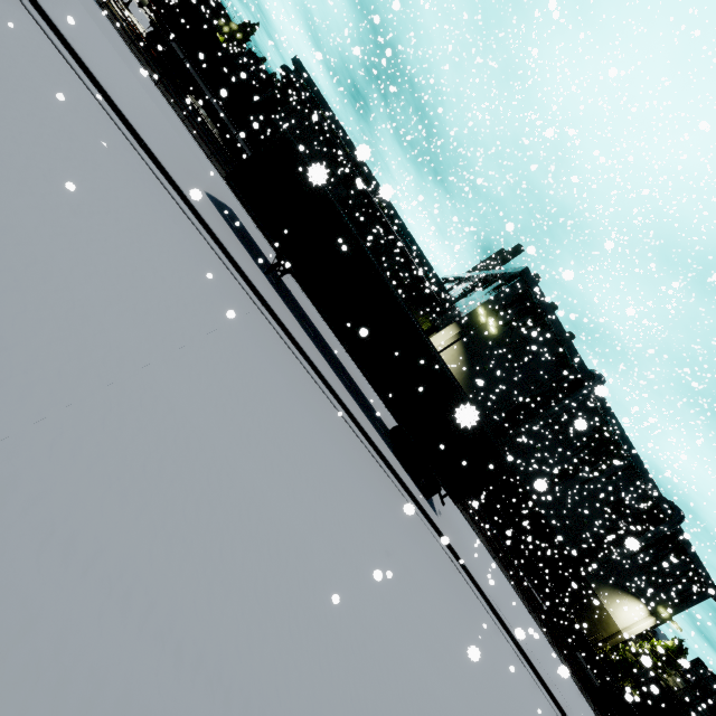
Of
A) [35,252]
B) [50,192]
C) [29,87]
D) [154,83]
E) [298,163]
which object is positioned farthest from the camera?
[154,83]

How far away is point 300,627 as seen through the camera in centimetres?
443

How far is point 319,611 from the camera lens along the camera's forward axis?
16.1 ft

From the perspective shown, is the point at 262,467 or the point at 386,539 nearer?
the point at 262,467

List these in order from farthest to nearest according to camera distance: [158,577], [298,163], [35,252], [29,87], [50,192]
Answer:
[298,163]
[29,87]
[50,192]
[35,252]
[158,577]

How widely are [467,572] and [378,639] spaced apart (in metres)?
9.58

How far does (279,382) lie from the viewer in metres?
8.81

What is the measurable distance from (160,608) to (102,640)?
0.54 m

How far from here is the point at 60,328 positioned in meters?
3.93

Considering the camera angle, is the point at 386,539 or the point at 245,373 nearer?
the point at 245,373

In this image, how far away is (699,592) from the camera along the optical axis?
38.7 m

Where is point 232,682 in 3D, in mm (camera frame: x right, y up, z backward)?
(-1137, -2936, -3234)

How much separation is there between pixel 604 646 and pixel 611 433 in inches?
991

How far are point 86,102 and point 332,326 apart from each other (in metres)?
8.96

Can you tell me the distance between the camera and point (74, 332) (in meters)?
4.07

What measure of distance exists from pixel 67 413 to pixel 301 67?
45860 mm

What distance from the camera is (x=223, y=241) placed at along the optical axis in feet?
35.8

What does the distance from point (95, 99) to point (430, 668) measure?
15395mm

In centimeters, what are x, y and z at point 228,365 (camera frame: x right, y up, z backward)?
(-252, -14, -697)

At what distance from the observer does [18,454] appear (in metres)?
2.83

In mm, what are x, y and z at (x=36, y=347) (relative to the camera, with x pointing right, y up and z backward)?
(-3176, 105, -3535)

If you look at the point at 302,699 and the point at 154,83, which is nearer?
the point at 302,699

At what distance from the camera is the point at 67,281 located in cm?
446
